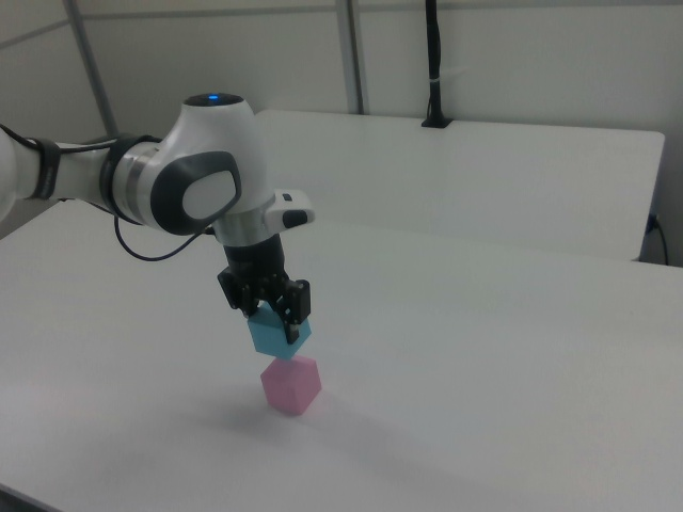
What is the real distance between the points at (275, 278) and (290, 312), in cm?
6.6
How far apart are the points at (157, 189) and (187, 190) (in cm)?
3.0
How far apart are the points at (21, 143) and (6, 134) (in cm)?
9.4
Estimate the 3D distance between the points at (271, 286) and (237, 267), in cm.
5.6
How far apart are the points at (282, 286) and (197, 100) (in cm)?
26.2
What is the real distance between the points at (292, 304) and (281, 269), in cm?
4.9
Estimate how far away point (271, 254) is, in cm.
82.9
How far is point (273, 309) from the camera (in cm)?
87.4
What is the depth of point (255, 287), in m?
0.876
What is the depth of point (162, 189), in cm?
67.8
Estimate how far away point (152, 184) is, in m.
0.679
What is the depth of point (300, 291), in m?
0.843
